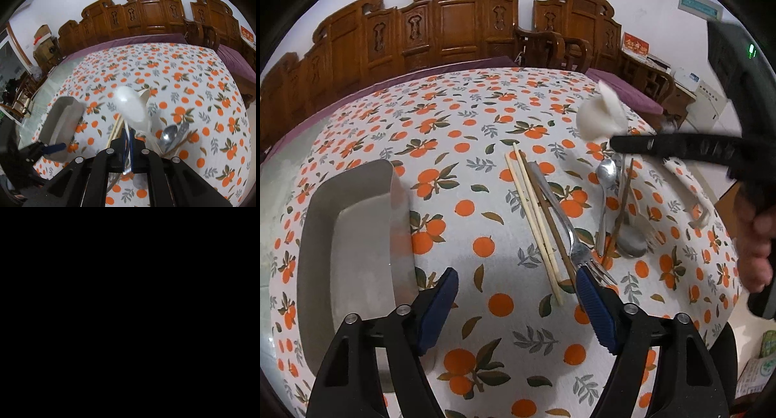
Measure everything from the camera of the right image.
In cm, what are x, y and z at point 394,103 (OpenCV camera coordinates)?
(-28.6, -26.8, 33.5)

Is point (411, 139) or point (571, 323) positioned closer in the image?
point (571, 323)

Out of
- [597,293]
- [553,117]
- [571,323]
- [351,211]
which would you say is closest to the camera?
[597,293]

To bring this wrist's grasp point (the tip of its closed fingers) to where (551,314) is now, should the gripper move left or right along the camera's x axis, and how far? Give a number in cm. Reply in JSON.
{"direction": "right", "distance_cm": 3.0}

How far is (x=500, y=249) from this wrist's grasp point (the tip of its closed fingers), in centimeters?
5.8

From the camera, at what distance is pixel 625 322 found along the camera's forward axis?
66 millimetres

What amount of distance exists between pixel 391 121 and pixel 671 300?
1.734 feet

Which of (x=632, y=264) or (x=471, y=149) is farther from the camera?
(x=471, y=149)

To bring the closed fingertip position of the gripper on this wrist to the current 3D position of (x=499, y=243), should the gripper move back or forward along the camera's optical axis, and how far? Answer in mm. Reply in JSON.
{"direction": "forward", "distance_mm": 59}

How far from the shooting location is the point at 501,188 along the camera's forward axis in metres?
0.225

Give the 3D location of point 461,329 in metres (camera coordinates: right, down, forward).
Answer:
(-0.048, 0.093, 0.144)

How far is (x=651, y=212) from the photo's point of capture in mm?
233

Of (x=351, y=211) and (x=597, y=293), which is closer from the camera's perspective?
(x=597, y=293)

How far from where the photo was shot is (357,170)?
0.159 metres

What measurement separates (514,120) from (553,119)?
0.236 feet

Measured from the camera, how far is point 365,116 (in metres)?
0.309

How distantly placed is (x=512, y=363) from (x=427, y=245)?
135 mm

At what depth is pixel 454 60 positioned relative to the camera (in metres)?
0.819

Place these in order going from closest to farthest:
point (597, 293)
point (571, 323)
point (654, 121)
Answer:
point (597, 293), point (571, 323), point (654, 121)

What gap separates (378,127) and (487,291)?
359mm

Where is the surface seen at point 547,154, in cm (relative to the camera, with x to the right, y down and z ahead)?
(4.1, -8.9, 26.4)

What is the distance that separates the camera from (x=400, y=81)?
0.678 m

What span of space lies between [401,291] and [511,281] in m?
0.095

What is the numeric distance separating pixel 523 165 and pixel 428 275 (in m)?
0.172

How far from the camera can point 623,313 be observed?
6.9 cm

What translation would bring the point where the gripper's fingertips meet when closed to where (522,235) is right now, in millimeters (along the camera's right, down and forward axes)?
(5, -18, 65)

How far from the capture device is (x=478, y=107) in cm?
32.0
